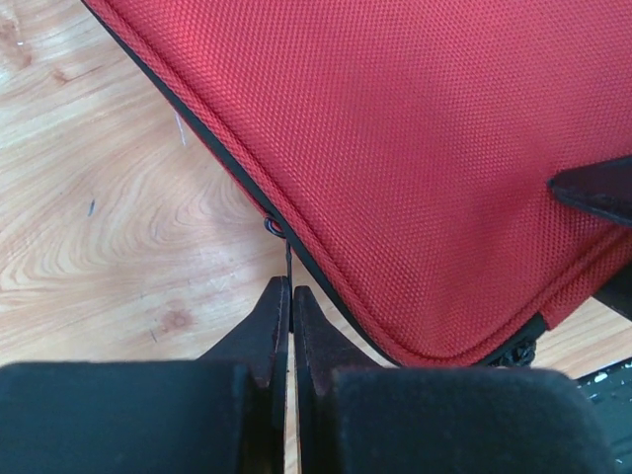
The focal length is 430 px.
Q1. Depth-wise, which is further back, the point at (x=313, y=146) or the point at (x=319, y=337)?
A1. point at (x=313, y=146)

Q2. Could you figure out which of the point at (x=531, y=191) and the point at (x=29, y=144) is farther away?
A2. point at (x=29, y=144)

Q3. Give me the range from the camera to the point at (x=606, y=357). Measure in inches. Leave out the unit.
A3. 9.7

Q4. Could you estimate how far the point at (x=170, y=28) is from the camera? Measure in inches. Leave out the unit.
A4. 5.0

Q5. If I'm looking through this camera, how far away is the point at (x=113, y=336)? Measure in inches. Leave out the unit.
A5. 8.8

